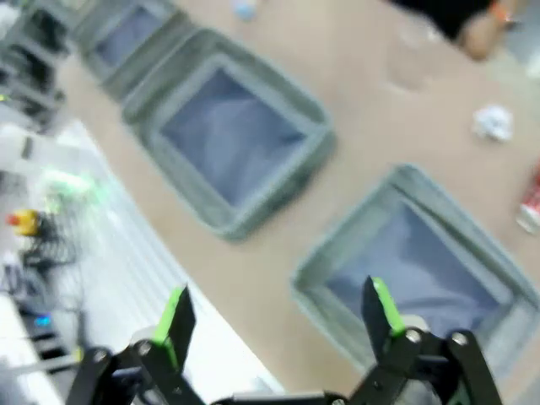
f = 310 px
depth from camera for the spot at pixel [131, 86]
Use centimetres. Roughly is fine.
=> 52 cm
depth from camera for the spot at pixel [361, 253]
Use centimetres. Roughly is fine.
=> 40 cm
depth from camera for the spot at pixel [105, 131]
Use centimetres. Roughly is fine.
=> 56 cm
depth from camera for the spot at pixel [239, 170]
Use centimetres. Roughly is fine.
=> 47 cm
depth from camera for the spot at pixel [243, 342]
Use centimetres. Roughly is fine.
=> 42 cm
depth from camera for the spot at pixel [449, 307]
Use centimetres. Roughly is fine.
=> 36 cm
